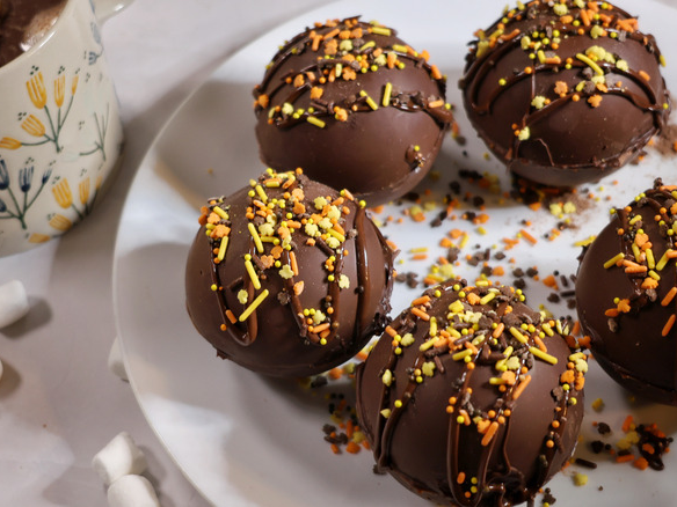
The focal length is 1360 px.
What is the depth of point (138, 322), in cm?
36.7
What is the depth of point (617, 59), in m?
0.361
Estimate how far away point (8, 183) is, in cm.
37.0
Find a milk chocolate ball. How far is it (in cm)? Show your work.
Location: (288, 277)
Edge pixels: (188, 258), (390, 293)
Apparent span = √((390 - 188)² + (293 - 258)²) = 205 px
Real span ≈ 5.1 cm
Distance from the camera = focal length · real span / apparent span = 1360 · 5.1 / 205 = 33.8 cm
